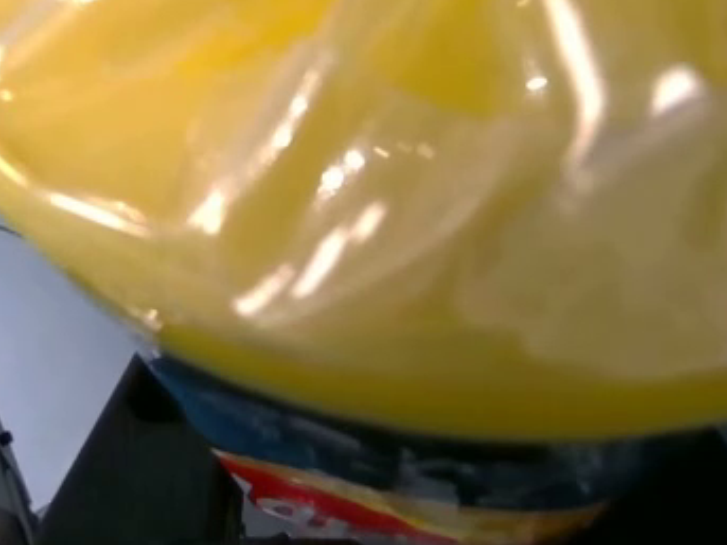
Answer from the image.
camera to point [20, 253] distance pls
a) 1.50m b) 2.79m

a)

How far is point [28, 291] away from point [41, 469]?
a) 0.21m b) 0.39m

b)

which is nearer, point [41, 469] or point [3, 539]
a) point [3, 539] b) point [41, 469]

a)

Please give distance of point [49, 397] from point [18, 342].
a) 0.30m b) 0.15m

b)

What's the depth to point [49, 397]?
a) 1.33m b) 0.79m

a)

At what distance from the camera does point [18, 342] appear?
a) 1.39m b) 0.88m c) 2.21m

a)

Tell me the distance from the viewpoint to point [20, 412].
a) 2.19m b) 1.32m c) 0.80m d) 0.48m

b)

